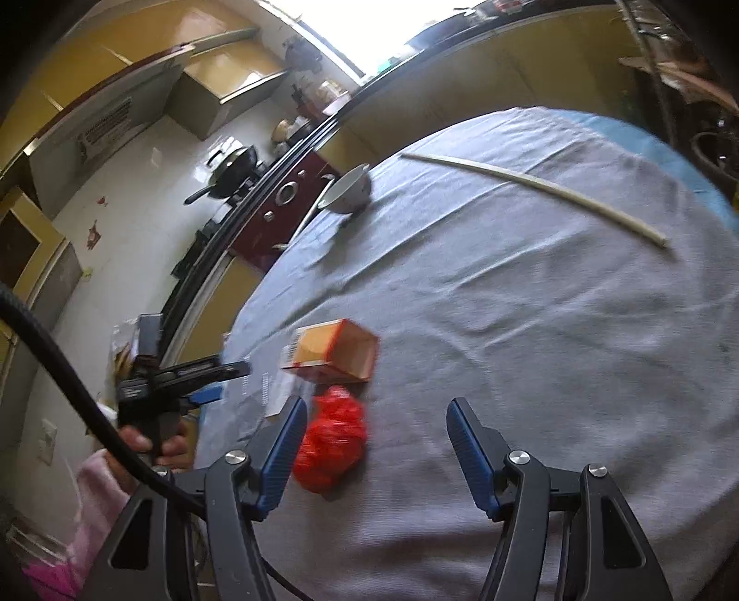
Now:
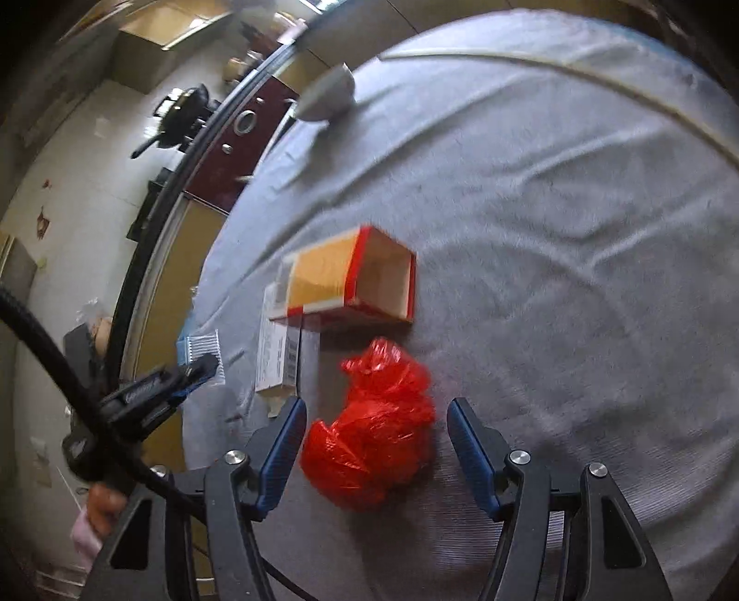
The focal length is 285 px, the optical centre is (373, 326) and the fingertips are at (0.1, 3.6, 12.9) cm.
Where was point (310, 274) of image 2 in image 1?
[310, 344]
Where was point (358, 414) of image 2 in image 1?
[319, 424]
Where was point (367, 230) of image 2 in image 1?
[344, 321]
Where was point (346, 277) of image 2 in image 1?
[328, 349]
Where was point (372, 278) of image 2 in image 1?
[350, 350]
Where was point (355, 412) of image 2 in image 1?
[318, 423]
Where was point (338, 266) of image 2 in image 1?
[326, 341]
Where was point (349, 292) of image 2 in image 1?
[327, 358]
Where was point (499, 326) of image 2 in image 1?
[415, 387]
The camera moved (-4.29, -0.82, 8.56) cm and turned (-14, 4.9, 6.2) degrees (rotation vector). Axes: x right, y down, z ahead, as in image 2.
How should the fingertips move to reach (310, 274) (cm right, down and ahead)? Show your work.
In image 1: (310, 344)
Lens distortion: small
Without the rotation = (310, 344) rotated by (14, -4.9, -6.2) degrees = (281, 282)
Parallax in x = 281 − 310 = -29 px
Pixels from centre = 281 − 373 = -92 px
Depth = (focal length × move right − pixels from centre × move ahead) ÷ parallax = (285 × (-4.29) − (-92) × 8.56) ÷ (-29) = (-1222.65 − (-787.52)) ÷ (-29) = -435.13 ÷ (-29) = 15.0 cm
Right of the camera = (x − centre x) × depth ÷ focal length = (310 − 373) × 15.0 ÷ 285 = -3.3 cm
Down from the camera = (y − centre y) × depth ÷ focal length = (274 − 326) × 15.0 ÷ 285 = -2.7 cm
Offset = (right, down, depth) − fingertips = (-3.3, -2.7, 15.0) − (0.1, 3.6, 12.9) = (-3.4, -6.3, 2.1) cm
If I closed now, would that point be between the fingertips? no
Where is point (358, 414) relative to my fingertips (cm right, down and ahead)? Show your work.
In image 1: (319, 424)
Lens distortion: too large to triangulate
Depth ≈ 10.9 cm
Right of the camera = (x − centre x) × depth ÷ focal length = (358 − 373) × 10.9 ÷ 285 = -0.6 cm
Down from the camera = (y − centre y) × depth ÷ focal length = (414 − 326) × 10.9 ÷ 285 = 3.4 cm
Offset = (right, down, depth) − fingertips = (-0.6, 3.4, 10.9) − (0.1, 3.6, 12.9) = (-0.7, -0.2, -2.0) cm
If I closed now, would that point be between the fingertips? yes
